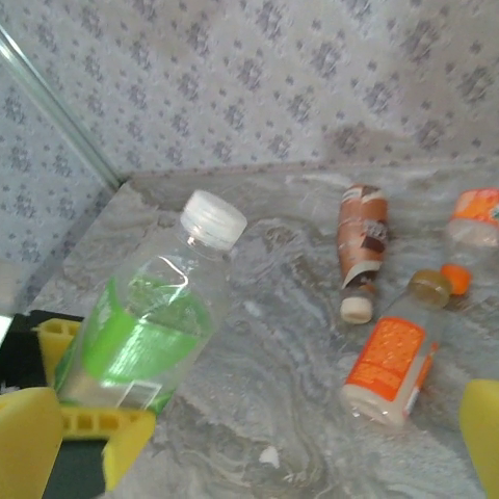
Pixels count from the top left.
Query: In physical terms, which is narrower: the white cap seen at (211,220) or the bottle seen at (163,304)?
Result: The white cap.
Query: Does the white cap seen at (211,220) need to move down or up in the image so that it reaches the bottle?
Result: Down.
